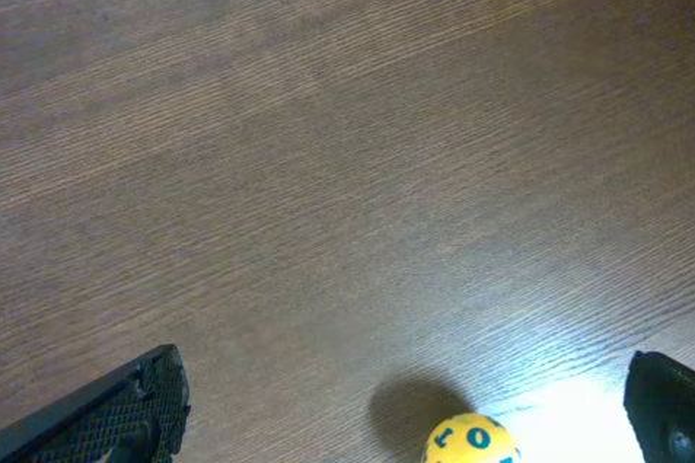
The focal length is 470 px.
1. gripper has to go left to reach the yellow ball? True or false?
False.
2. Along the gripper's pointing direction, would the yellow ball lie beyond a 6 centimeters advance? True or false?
True.
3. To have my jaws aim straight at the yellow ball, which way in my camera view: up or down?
Down.
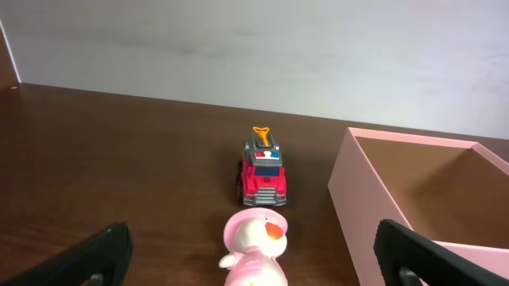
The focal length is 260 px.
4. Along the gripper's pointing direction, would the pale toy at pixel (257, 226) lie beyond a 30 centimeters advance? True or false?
False.
